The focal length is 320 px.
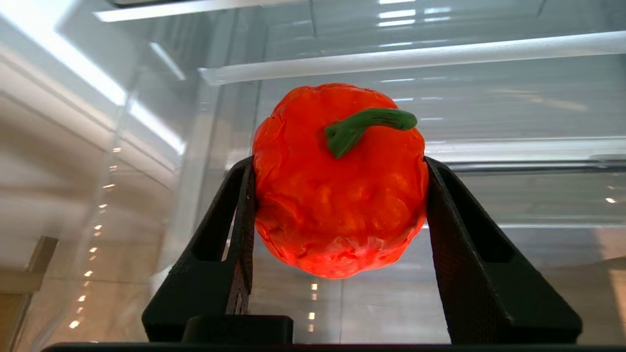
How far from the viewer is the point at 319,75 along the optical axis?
0.286 metres

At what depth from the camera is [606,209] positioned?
0.301 m

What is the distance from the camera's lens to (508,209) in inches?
12.48

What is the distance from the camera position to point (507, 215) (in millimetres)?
316

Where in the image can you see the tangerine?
(338, 190)

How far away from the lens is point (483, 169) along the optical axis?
33.2cm

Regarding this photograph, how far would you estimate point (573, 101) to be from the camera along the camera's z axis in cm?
28.1

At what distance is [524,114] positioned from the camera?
29.1cm

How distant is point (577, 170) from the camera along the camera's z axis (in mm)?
316
